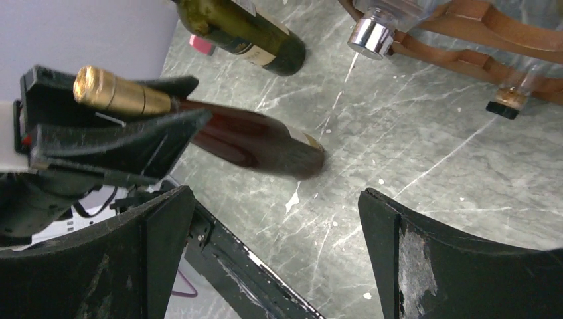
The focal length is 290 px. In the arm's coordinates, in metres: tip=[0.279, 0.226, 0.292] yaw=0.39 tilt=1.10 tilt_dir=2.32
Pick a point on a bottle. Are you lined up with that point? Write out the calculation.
Bottle: at (243, 136)
Going straight down, the gripper lands at: (405, 193)
Offset right in the image ≈ -0.119 m
Offset up in the image ≈ 0.060 m
Image right, in the arm's axes = (cos(yaw), sin(yaw)) = (cos(0.39), sin(0.39)) = (0.925, 0.380)
Image up, in the arm's axes = (-sin(yaw), cos(yaw)) = (-0.380, 0.925)
Move = offset right · image right + offset up · image up = -0.119 · (0.925, 0.380) + 0.060 · (-0.380, 0.925) = (-0.133, 0.010) m
Goal = tip + move = (0.279, 0.226) + (-0.133, 0.010) = (0.146, 0.236) m
Length of the move = √((-0.133)² + 0.010²) = 0.133 m
Lined up (within 0.02 m)? 0.133 ≥ 0.02, so no
